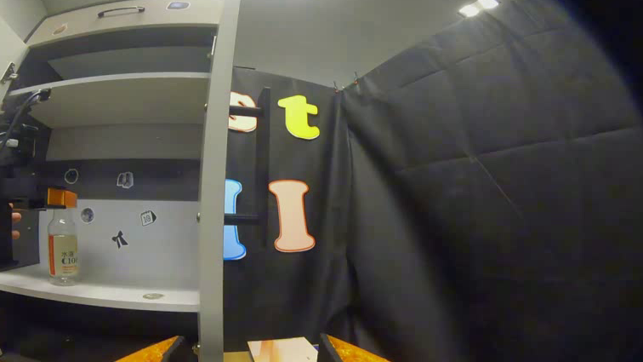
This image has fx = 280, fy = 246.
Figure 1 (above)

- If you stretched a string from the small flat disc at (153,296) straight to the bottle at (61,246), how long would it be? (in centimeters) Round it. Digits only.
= 22
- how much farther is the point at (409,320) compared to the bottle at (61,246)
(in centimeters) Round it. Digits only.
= 51
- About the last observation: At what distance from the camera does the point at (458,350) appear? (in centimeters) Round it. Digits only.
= 63
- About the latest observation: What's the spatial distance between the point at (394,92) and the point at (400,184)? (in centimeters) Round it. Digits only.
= 45
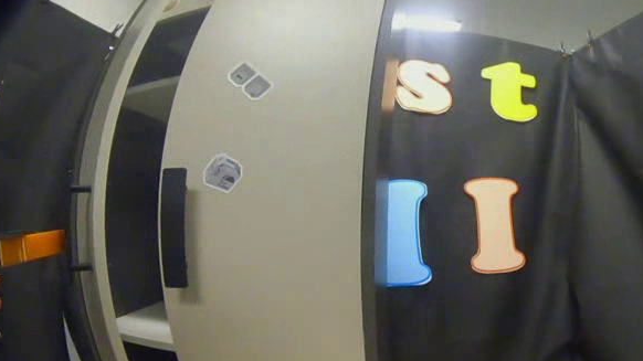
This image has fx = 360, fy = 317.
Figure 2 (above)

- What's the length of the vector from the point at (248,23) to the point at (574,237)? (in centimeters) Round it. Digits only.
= 106
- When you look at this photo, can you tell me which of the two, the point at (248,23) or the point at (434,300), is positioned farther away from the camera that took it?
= point at (434,300)
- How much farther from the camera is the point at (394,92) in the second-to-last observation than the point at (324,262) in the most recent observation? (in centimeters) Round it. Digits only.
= 71
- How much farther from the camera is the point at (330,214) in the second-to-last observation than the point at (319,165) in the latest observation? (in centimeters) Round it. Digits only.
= 75
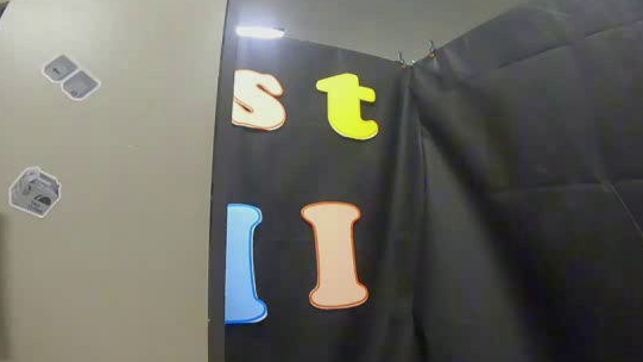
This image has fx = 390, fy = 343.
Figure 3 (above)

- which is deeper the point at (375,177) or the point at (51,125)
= point at (375,177)
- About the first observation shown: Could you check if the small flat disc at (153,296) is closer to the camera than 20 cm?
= no
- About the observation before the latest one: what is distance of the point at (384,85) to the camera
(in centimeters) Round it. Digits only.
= 43
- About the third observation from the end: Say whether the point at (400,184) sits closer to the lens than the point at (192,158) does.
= no
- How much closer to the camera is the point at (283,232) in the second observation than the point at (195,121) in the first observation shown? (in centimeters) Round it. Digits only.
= 27
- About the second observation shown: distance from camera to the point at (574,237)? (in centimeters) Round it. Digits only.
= 85
